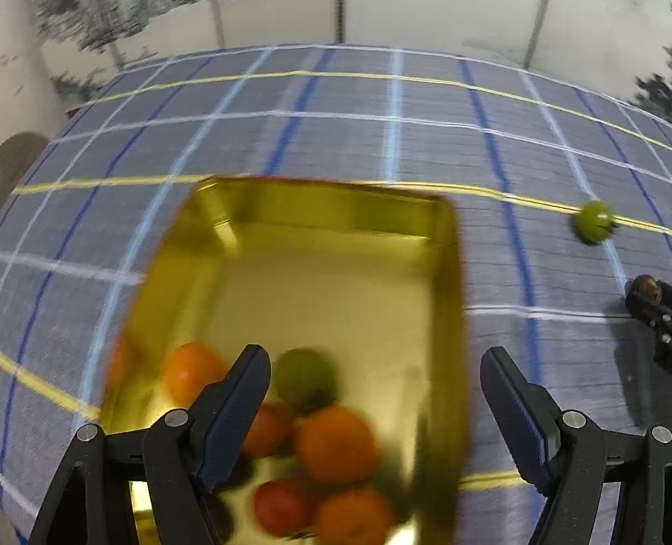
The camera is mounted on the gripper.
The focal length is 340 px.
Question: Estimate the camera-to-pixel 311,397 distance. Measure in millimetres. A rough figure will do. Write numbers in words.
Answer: one hundred fifty-seven millimetres

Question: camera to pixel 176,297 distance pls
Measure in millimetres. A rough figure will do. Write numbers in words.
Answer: two hundred eight millimetres

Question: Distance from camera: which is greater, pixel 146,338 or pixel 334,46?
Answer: pixel 334,46

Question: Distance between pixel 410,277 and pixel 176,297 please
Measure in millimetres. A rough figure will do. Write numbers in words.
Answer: one hundred fifty-nine millimetres

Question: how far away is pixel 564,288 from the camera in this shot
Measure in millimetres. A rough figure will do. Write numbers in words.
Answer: two hundred eleven millimetres

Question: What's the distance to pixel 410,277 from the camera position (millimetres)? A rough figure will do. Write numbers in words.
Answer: two hundred twenty-three millimetres

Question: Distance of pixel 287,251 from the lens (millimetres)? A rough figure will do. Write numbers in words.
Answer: two hundred thirty-seven millimetres

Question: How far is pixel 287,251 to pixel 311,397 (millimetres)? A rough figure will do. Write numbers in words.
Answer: one hundred twelve millimetres

